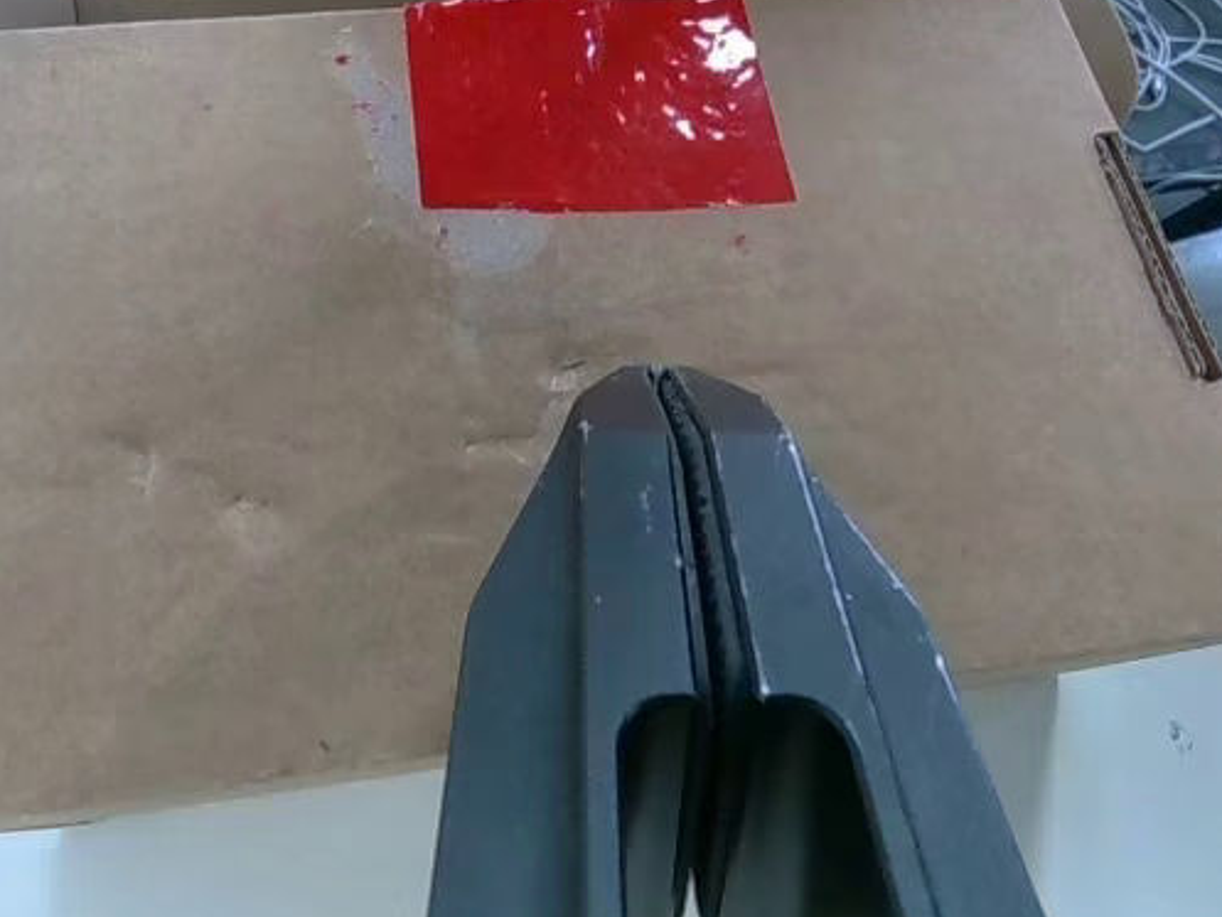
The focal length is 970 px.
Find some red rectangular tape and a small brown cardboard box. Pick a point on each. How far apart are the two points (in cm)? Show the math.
Red rectangular tape: at (564, 102), depth ≈ 11.1 cm
Small brown cardboard box: at (220, 404), depth ≈ 9.3 cm
Difference in the image plane ≈ 4.7 cm
Depth difference = 11.1 - 9.3 = 1.8 cm
Distance = √(difference in the image plane² + depth difference²) = √(4.7² + 1.8²) = 5.0 cm
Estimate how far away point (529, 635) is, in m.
0.068
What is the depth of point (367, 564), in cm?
8.3
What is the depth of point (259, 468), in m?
0.089
